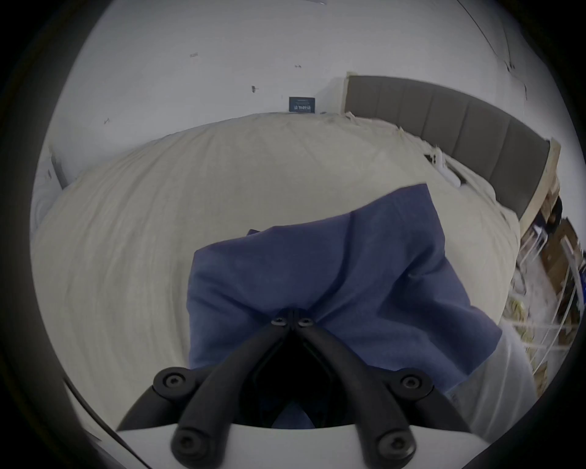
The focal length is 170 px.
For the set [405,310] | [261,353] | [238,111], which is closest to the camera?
[261,353]

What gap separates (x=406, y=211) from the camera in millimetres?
132

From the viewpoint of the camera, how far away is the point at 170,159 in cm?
33.0

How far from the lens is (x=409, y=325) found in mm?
112

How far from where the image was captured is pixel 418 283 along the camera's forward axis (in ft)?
0.395

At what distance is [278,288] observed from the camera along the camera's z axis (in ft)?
0.379

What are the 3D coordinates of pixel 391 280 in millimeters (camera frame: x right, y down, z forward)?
(81, 38, 126)

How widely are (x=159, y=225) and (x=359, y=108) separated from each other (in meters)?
1.066

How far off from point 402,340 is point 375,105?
38.42 inches

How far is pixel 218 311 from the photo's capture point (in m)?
0.107

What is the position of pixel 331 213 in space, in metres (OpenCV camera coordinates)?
(0.046, -0.026, 0.206)

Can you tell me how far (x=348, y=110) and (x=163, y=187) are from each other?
1.081 metres

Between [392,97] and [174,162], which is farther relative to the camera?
[392,97]

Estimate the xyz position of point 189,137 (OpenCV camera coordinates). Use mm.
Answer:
(-377, -355, 492)

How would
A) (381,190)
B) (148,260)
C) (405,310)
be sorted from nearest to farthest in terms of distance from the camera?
(405,310), (148,260), (381,190)

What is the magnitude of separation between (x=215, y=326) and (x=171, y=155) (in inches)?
18.03

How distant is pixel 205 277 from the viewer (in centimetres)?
11.4

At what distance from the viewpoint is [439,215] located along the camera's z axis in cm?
21.7

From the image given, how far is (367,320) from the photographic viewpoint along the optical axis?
0.118 metres

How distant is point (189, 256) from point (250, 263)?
82mm

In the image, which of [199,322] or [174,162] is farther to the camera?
[174,162]

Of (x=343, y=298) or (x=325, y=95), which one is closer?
(x=343, y=298)

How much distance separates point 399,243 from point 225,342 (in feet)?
0.510
